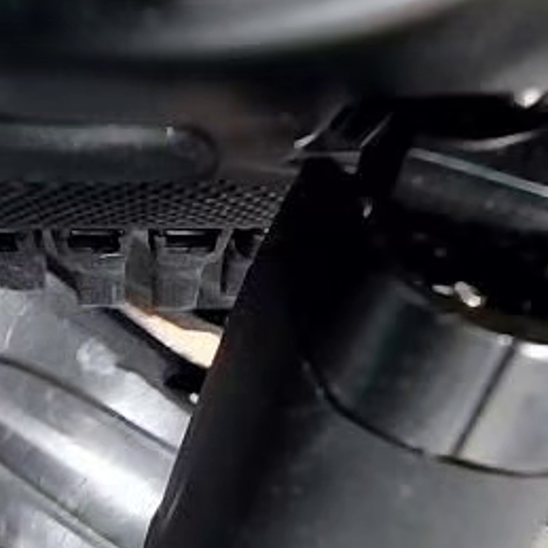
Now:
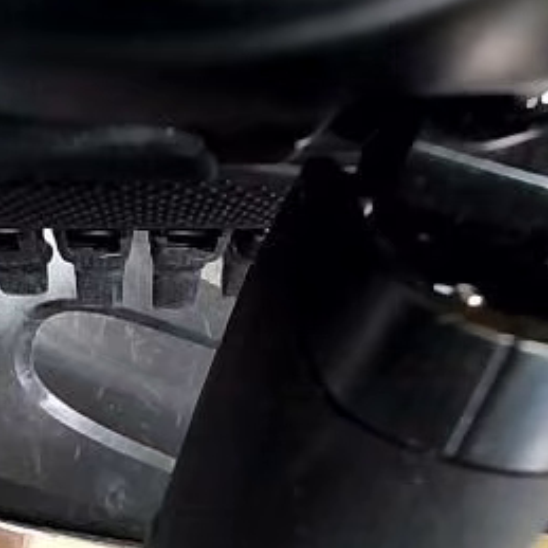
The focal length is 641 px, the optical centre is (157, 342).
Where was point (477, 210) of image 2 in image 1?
on the gripper
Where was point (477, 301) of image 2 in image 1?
on the gripper
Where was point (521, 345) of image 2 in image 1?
on the gripper
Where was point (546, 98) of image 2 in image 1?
on the gripper
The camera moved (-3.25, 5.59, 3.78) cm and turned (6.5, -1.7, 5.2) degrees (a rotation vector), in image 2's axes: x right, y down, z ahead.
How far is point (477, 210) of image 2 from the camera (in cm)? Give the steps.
Match in image 1: it moves with the camera, so can't triangulate
Depth by eye: about 5.8 cm
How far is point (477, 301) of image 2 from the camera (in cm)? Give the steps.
Match in image 1: it moves with the camera, so can't triangulate
Depth by eye: about 5.3 cm
